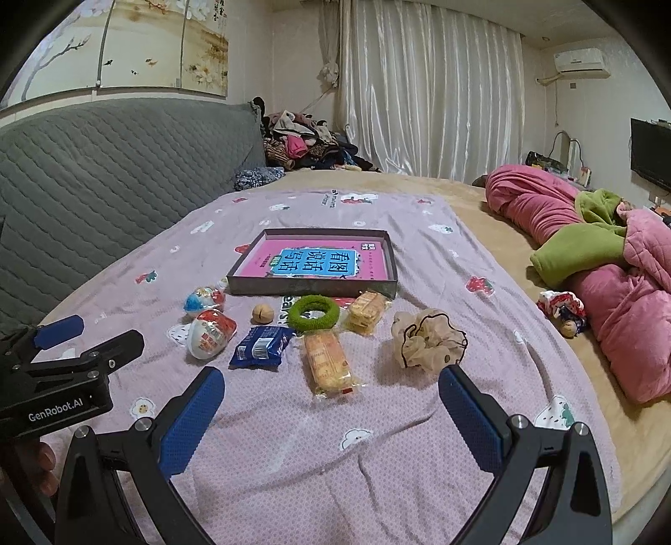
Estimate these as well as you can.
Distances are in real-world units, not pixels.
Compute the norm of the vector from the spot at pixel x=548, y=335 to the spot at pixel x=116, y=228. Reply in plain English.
Approximately 112.0 cm.
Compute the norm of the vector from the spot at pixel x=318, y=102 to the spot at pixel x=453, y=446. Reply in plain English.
Approximately 303.0 cm.
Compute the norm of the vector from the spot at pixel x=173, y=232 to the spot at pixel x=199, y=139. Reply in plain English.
Approximately 65.7 cm.
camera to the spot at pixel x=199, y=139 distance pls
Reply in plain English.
98.2 cm from the camera.
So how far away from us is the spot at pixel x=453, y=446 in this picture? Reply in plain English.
Roughly 20.3 cm.
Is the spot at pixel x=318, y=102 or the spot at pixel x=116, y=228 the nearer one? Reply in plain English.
The spot at pixel x=116, y=228 is nearer.
